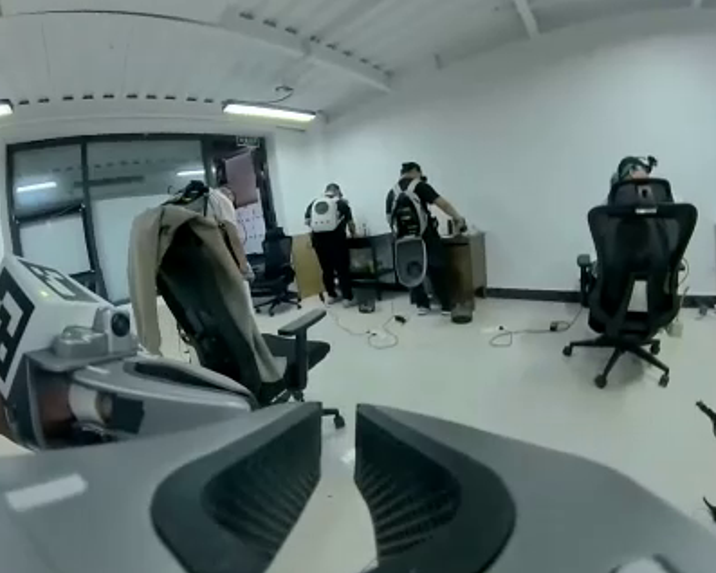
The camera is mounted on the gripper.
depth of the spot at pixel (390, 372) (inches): 69.0
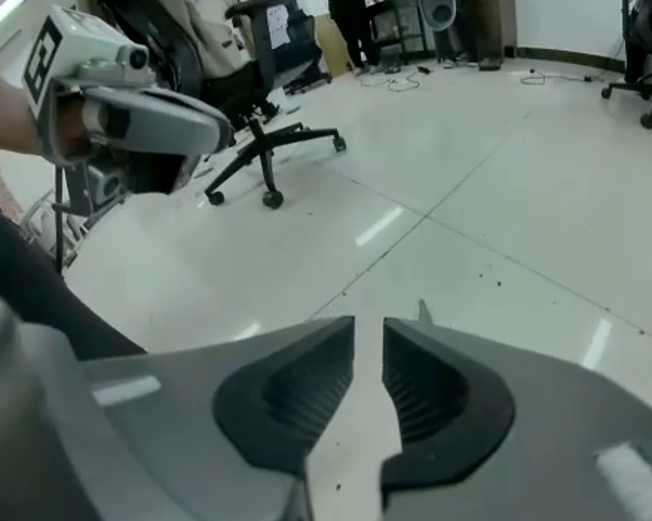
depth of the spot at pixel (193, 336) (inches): 21.1
